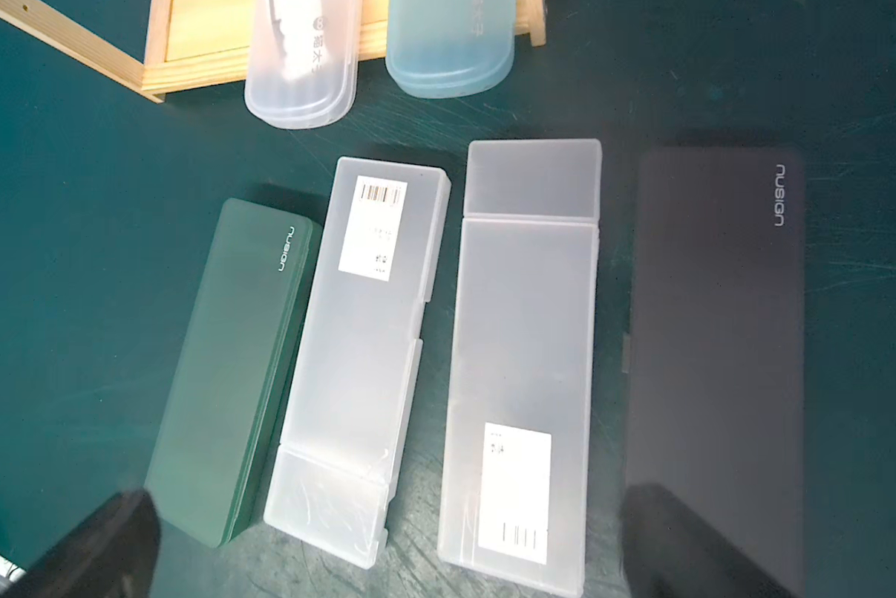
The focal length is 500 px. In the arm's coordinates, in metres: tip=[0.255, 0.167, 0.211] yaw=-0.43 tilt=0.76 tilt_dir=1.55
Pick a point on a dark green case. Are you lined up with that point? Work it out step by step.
Dark green case: at (237, 358)
Going straight down, the gripper lands at: (501, 431)
Error right in the picture ≈ -0.166 m
Error up in the picture ≈ 0.035 m
Picture right, in the arm's axes = (cos(yaw), sin(yaw)) = (cos(-0.43), sin(-0.43)) = (0.909, -0.417)
Picture up, in the arm's axes = (-sin(yaw), cos(yaw)) = (0.417, 0.909)
Move = error right × picture right + error up × picture up = -0.166 × (0.909, -0.417) + 0.035 × (0.417, 0.909) = (-0.136, 0.101) m
Goal = tip + move = (0.255, 0.167) + (-0.136, 0.101) = (0.119, 0.268) m
Length of the move = √((-0.136)² + 0.101²) = 0.169 m
Lined up (within 0.02 m)? 0.169 ≥ 0.02, so no
